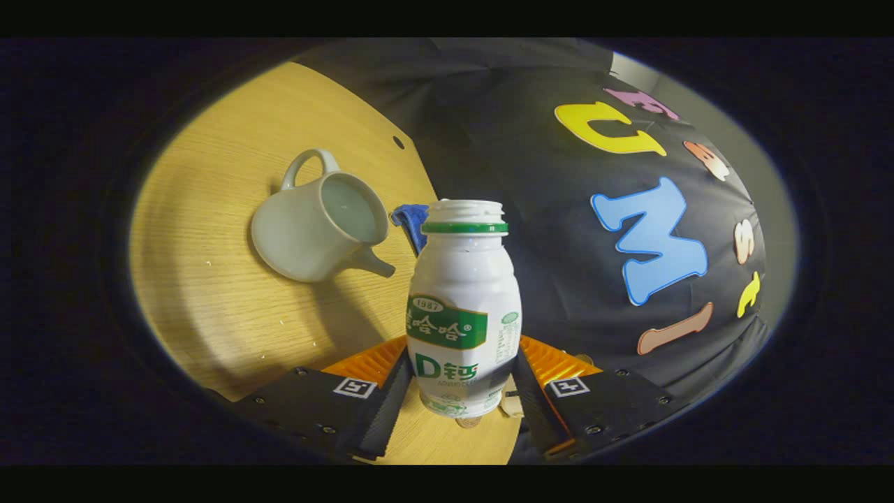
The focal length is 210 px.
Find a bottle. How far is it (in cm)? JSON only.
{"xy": [464, 302], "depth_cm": 8.5}
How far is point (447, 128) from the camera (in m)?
0.483
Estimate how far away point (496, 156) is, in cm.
45.0
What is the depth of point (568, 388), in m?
0.063
